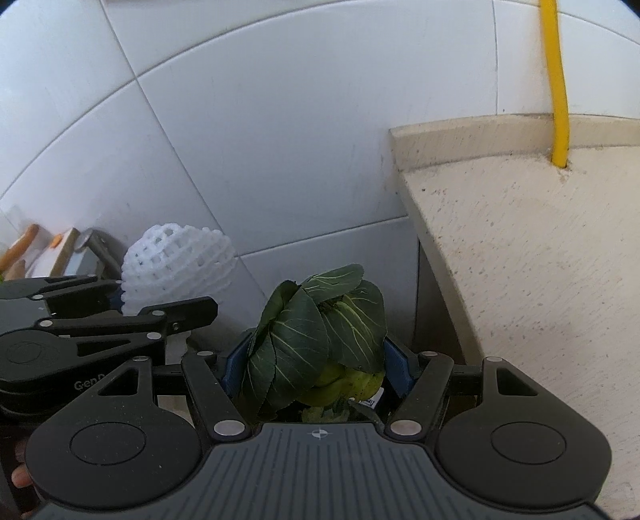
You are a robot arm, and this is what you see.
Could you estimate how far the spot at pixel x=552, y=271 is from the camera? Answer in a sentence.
The spot at pixel x=552, y=271 appears at a camera distance of 16.5 cm.
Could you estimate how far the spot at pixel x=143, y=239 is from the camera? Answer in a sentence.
The spot at pixel x=143, y=239 appears at a camera distance of 15.5 cm.
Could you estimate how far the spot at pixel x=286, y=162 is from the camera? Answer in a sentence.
The spot at pixel x=286, y=162 appears at a camera distance of 27.1 cm.
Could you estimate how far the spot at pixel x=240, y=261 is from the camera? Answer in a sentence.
The spot at pixel x=240, y=261 appears at a camera distance of 36.5 cm.
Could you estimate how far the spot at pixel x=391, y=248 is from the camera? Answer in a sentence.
The spot at pixel x=391, y=248 appears at a camera distance of 37.0 cm.
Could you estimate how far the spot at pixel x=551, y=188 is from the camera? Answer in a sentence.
The spot at pixel x=551, y=188 appears at a camera distance of 21.2 cm.
